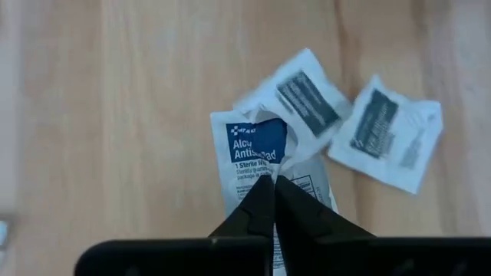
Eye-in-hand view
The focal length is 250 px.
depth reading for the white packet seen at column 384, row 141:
13.7cm
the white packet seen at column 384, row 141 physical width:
5.0cm
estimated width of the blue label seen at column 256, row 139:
1.9cm
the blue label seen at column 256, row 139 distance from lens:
13.6cm
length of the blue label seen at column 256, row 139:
3.1cm
